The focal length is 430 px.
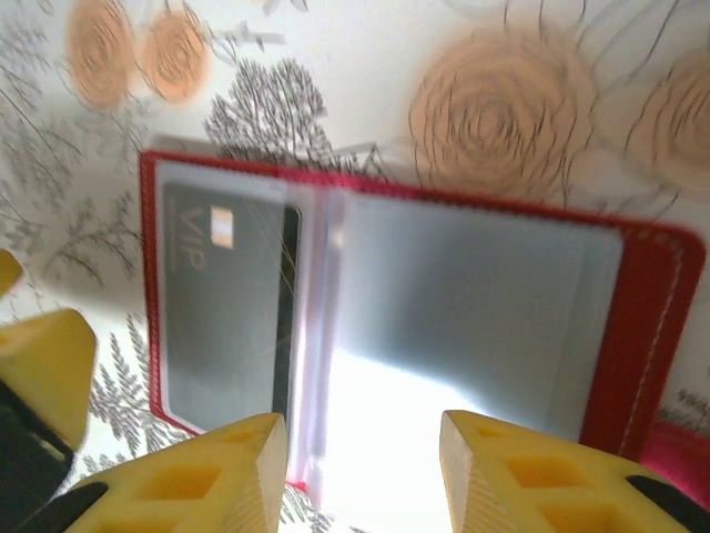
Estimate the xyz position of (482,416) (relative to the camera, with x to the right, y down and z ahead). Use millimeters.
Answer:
(24, 30, 85)

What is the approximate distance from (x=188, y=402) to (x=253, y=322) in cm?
5.0

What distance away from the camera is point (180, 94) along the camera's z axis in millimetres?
141

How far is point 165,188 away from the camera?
0.137 metres

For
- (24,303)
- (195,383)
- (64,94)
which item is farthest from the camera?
(24,303)

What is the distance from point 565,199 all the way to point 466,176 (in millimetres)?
22

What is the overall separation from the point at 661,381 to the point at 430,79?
3.23 inches

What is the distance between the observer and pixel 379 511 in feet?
0.422

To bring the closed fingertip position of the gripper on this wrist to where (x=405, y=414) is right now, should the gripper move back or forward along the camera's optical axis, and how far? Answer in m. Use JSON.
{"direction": "forward", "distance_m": 0.023}

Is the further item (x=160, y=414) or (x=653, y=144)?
(x=160, y=414)

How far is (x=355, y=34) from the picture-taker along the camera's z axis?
0.108m

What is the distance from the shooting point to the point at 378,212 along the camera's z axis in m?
0.110

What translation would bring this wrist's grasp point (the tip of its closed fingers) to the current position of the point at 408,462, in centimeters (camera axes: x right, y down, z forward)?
(1.3, 1.9, 2.7)

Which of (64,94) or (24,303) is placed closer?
(64,94)

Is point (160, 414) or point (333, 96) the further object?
point (160, 414)

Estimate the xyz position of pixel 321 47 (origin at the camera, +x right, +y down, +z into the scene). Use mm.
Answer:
(-10, -57, 113)

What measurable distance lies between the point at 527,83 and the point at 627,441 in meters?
0.080

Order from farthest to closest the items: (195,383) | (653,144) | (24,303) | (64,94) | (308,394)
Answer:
(24,303)
(64,94)
(195,383)
(308,394)
(653,144)

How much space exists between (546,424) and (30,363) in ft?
0.420

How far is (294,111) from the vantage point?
0.397 ft

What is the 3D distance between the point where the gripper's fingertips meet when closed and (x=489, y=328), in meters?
0.039

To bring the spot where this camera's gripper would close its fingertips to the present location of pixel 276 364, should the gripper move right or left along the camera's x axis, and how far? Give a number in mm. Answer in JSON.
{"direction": "left", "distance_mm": 26}

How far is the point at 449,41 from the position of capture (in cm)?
9.7

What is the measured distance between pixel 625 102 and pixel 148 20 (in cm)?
14.4

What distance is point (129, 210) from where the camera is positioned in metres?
0.166

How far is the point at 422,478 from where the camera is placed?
0.121 m

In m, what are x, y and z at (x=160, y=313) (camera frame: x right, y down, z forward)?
(-0.070, 0.017, 0.153)
